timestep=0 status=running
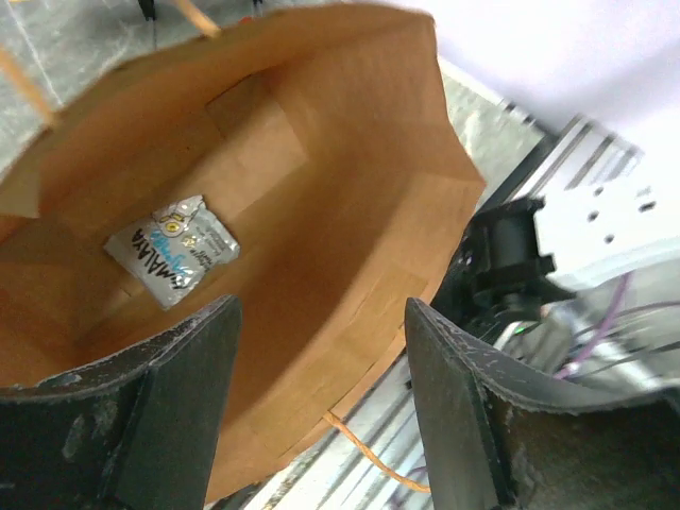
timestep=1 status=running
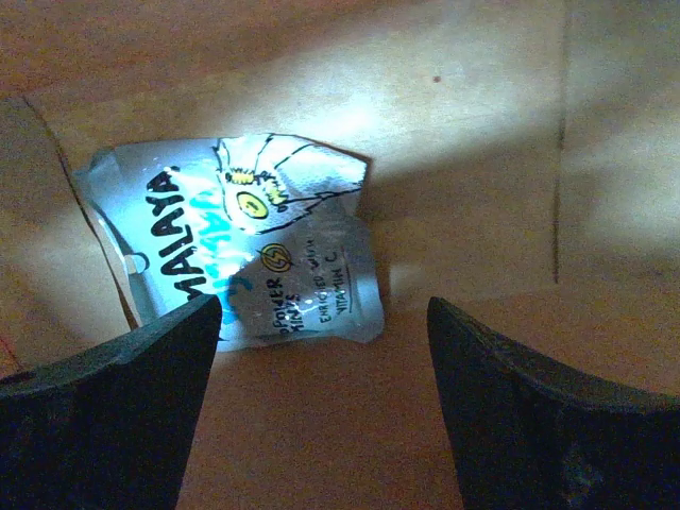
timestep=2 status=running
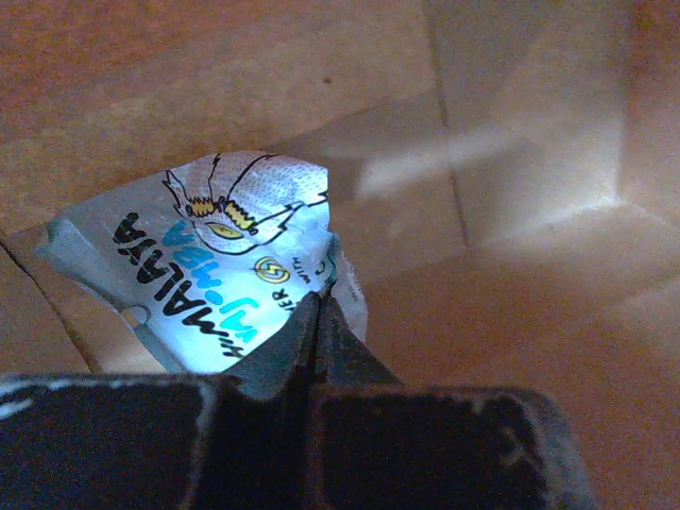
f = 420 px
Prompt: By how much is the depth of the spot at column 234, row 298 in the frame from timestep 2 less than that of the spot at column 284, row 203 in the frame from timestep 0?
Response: 31.2 cm.

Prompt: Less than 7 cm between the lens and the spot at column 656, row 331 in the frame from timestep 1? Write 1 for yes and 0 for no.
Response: 0

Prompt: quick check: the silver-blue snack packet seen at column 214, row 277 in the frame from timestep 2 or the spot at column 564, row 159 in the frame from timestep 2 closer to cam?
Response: The silver-blue snack packet seen at column 214, row 277 in the frame from timestep 2.

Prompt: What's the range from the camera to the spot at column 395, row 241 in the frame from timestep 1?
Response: Roughly 15.6 cm.

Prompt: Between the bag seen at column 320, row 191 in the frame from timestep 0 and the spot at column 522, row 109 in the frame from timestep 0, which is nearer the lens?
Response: The bag seen at column 320, row 191 in the frame from timestep 0.

